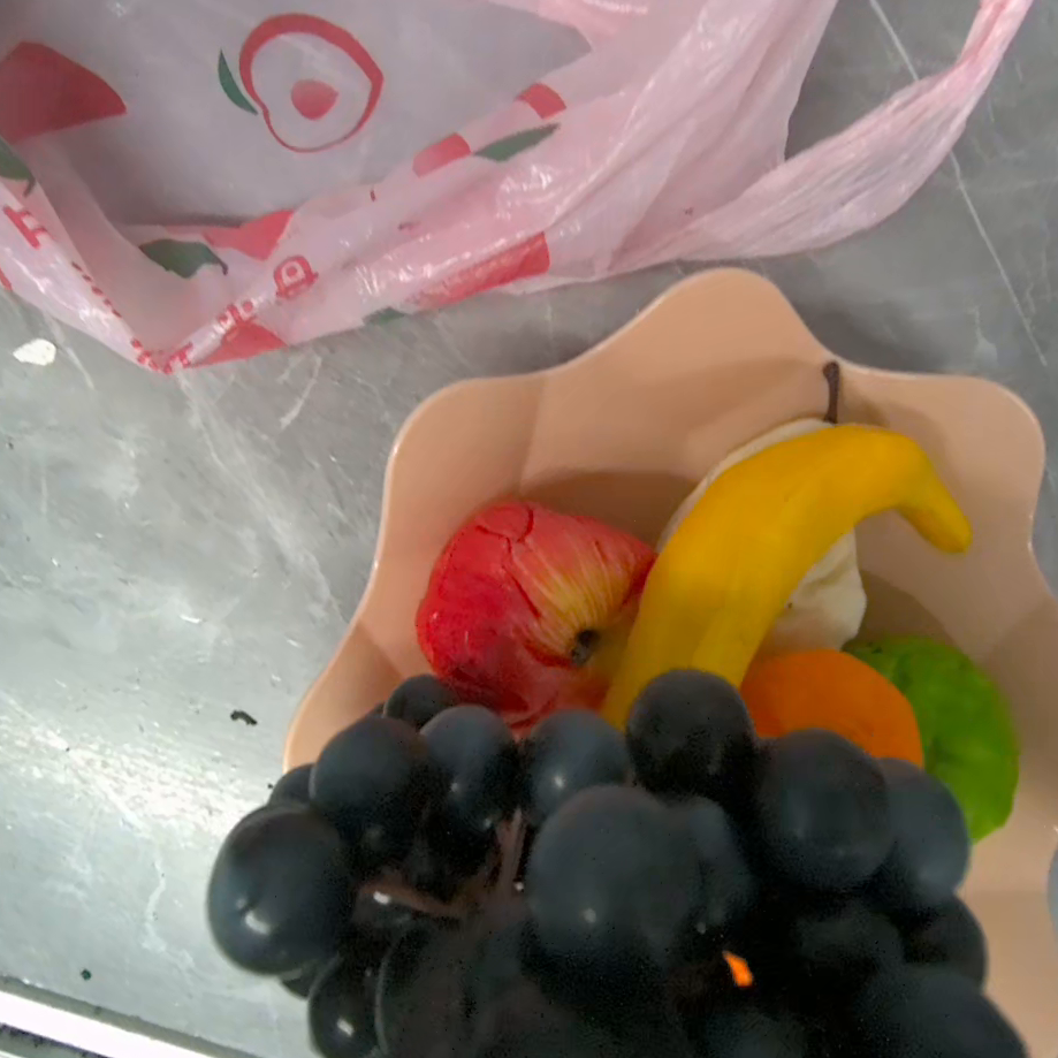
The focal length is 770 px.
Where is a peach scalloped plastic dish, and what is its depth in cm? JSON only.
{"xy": [595, 434], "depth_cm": 24.9}
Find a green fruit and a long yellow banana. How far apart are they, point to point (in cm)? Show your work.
Green fruit: at (972, 751), depth ≈ 22.0 cm
Long yellow banana: at (788, 501), depth ≈ 19.7 cm
Offset across the image ≈ 8.9 cm
Depth offset = 22.0 − 19.7 = 2.3 cm
Straight-line distance = √(offset across the image² + depth offset²) = √(8.9² + 2.3²) = 9.2 cm
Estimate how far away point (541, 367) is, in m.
0.286
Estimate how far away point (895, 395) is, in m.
0.241
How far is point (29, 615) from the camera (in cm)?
26.6
